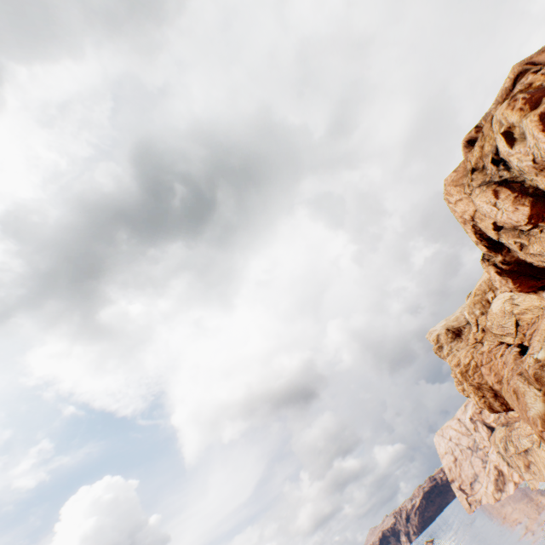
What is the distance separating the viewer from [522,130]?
1500 centimetres

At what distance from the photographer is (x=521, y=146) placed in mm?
14867

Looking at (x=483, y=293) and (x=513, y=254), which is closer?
(x=513, y=254)

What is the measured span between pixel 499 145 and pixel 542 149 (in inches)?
104

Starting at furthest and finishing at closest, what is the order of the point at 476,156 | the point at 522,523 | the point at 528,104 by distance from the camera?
the point at 522,523
the point at 476,156
the point at 528,104

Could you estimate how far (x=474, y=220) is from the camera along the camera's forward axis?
20.3 metres

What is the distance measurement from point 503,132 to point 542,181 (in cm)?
373

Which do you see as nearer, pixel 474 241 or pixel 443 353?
pixel 474 241

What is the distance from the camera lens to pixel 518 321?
175 feet

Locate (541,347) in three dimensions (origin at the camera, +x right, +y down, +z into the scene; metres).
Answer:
(20.58, 5.77, 20.88)

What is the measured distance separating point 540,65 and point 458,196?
35.1 ft

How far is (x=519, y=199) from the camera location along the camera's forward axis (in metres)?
14.8

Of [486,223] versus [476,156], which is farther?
[476,156]

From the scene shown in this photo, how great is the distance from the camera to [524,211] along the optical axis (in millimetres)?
14477

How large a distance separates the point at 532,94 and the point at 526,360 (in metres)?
19.1

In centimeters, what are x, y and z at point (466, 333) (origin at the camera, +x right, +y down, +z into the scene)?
(4870, 1531, 6850)

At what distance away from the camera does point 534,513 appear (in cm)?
7644

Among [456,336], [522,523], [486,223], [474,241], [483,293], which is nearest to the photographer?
[486,223]

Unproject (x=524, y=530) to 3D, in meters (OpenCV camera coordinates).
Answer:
(68.45, 70.07, 74.12)

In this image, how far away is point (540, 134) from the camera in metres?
13.7

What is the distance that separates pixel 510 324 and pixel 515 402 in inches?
1507

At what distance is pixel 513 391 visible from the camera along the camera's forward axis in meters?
24.7

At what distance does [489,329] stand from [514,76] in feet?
187
